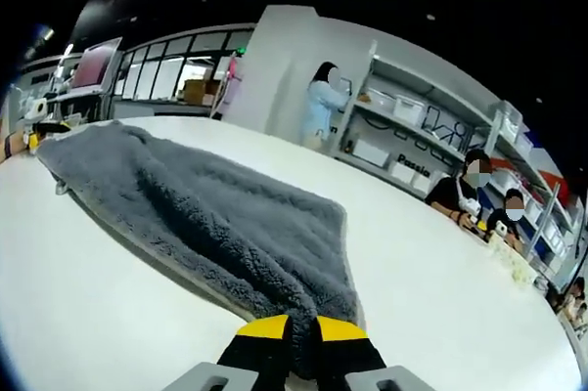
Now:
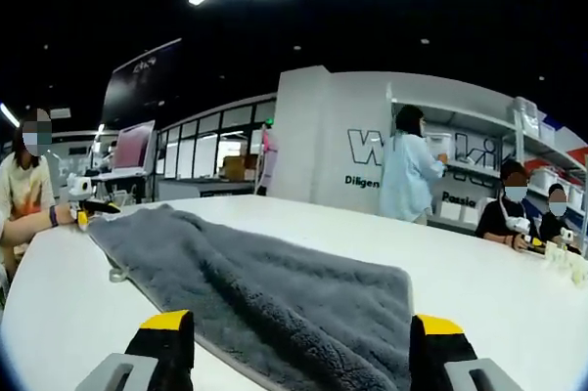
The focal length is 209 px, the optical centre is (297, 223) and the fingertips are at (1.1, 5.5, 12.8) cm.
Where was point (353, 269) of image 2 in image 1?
[288, 193]
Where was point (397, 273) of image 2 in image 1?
[335, 206]
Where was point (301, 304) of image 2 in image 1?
[230, 216]
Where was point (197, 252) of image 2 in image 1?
[135, 161]
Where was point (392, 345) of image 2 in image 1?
[318, 269]
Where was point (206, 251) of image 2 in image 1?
[144, 158]
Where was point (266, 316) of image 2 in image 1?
[191, 221]
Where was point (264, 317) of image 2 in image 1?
[189, 221]
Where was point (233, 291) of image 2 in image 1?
[162, 194]
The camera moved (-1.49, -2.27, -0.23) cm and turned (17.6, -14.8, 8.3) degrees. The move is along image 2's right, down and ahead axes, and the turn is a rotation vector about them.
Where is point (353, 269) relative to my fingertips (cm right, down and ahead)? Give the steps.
In image 1: (288, 193)
Lens distortion: too large to triangulate
Estimated depth: about 29.2 cm
Right of the camera: about 8.1 cm
Down from the camera: about 6.6 cm
Offset = (right, down, depth) - fingertips = (8.1, 6.6, 29.2) - (1.1, 5.5, 12.8) = (7.0, 1.1, 16.4) cm
Would closing now pinch that exact spot? no
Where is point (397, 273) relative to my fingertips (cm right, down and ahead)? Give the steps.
In image 1: (335, 206)
Lens distortion: too large to triangulate
Estimated depth: about 28.5 cm
Right of the camera: about 15.2 cm
Down from the camera: about 7.5 cm
Offset = (right, down, depth) - fingertips = (15.2, 7.5, 28.5) - (1.1, 5.5, 12.8) = (14.1, 2.0, 15.7) cm
Would closing now pinch that exact spot? no
